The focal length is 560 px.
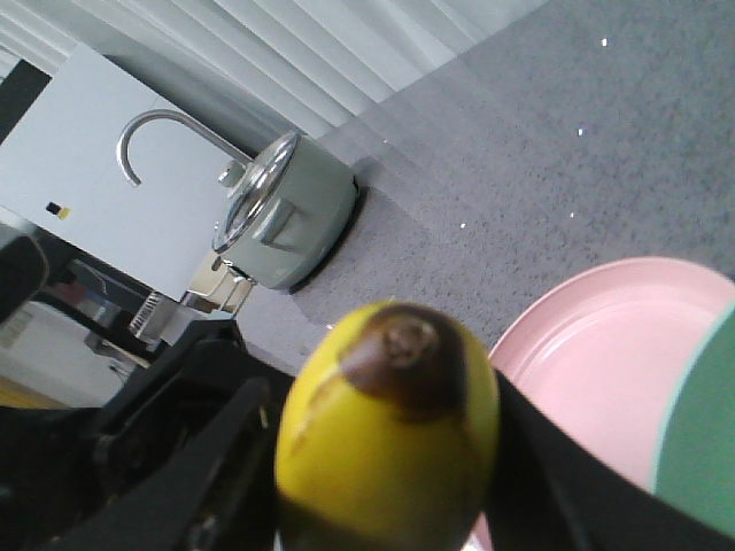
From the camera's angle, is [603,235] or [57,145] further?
[57,145]

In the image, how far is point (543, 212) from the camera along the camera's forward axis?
0.50 meters

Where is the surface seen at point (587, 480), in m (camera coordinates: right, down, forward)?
(0.029, 0.028, 0.074)

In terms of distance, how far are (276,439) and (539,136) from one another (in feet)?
1.80

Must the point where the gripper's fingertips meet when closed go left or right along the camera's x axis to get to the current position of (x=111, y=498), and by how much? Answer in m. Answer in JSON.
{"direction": "left", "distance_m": 0.078}

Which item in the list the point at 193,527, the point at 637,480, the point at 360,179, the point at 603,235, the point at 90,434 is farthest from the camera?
the point at 360,179

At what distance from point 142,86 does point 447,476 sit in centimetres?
184.9

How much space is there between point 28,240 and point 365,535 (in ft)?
0.47

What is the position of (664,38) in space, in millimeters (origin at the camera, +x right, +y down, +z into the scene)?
(264, -197, 501)

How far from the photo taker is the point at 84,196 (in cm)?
170.5

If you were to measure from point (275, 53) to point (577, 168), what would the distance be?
2.878ft

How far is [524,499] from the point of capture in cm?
7.0

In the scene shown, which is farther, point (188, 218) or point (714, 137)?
point (188, 218)

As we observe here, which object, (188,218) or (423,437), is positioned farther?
(188,218)

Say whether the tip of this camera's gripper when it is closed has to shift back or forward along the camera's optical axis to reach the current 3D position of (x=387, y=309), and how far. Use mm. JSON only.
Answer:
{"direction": "back", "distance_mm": 30}

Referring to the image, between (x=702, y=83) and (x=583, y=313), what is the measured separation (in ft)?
0.69

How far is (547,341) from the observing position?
396 millimetres

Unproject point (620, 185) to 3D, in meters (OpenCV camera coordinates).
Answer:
(0.200, -0.060, 0.443)

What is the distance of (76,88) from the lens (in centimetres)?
167.3

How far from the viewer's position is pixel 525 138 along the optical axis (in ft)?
1.98

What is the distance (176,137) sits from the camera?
5.646ft

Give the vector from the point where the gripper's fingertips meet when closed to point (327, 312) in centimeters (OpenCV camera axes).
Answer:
(-5.2, 3.7, 65.0)

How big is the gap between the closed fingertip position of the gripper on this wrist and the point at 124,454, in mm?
102

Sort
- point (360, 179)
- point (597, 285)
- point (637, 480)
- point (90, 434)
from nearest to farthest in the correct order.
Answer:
point (90, 434), point (637, 480), point (597, 285), point (360, 179)

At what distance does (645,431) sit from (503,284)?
0.20 m

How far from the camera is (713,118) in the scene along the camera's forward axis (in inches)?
15.88

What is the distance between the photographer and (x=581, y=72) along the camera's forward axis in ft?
1.91
